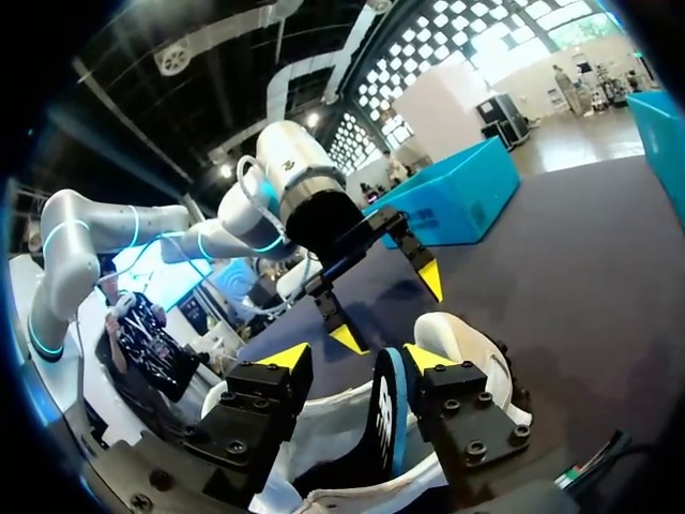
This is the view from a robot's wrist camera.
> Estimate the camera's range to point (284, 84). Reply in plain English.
The photo places point (284, 84) at a depth of 4.20 m.
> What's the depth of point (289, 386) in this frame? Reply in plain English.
The distance between the lens and point (289, 386) is 0.08 m.
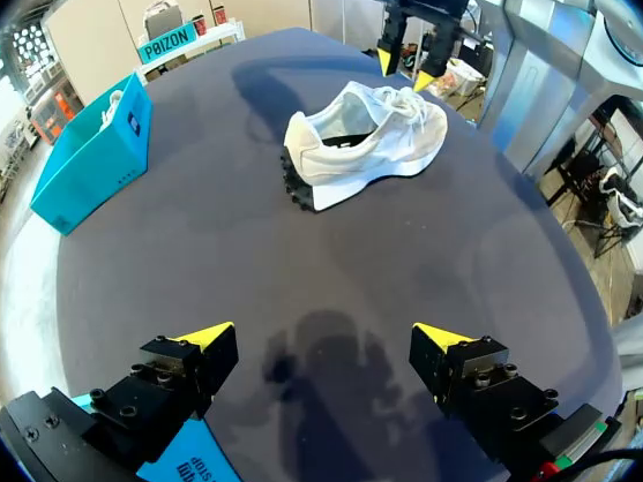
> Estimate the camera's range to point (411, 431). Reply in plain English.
The photo places point (411, 431) at a depth of 0.19 m.
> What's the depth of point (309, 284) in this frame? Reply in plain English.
The distance between the lens and point (309, 284) is 0.28 m.
